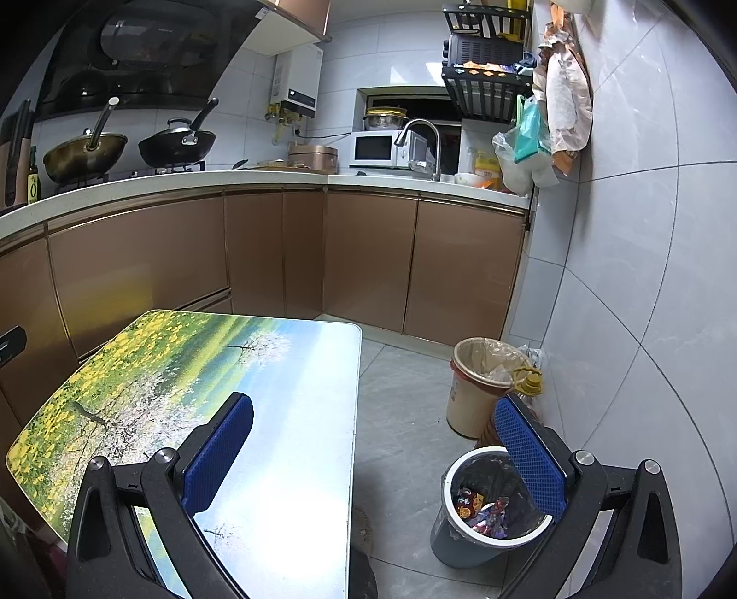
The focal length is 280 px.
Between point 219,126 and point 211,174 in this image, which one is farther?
point 219,126

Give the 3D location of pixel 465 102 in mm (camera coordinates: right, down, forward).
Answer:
(467, -1075, 1102)

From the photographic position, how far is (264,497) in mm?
237

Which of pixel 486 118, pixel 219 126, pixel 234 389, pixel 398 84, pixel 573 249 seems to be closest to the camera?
pixel 234 389

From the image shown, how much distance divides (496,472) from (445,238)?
0.891m

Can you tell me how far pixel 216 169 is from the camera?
1191 mm

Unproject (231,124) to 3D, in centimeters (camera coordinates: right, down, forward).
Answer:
(-77.2, -103.3, 115.3)

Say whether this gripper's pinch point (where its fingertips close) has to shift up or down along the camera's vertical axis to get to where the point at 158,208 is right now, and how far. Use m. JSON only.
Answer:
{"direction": "up", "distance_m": 0.307}

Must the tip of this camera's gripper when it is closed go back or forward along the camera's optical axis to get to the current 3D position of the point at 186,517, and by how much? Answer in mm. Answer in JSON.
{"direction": "back", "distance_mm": 87}

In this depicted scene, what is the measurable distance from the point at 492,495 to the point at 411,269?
0.941 meters

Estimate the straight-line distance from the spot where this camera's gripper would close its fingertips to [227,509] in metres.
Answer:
0.240

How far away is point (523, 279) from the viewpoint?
0.906 meters

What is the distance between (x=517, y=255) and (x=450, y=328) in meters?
0.440

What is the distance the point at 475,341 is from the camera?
0.960 metres

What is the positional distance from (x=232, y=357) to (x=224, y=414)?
1.397 ft

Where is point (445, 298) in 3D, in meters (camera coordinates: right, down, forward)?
(0.315, -0.067, 1.213)

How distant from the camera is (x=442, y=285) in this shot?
3.926ft

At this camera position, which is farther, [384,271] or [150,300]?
[384,271]

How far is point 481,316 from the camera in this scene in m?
1.176

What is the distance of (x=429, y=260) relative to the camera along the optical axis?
1.178 m

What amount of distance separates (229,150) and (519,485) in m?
1.846

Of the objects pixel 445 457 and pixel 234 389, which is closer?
pixel 234 389

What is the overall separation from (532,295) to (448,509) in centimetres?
77.5

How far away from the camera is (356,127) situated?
1607 millimetres

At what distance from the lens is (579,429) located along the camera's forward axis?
0.448 m

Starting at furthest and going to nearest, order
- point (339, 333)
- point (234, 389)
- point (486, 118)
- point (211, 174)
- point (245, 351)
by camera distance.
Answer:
point (486, 118)
point (211, 174)
point (339, 333)
point (245, 351)
point (234, 389)

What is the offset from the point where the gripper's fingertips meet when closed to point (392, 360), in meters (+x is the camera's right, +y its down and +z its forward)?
(0.086, 0.180, 1.184)
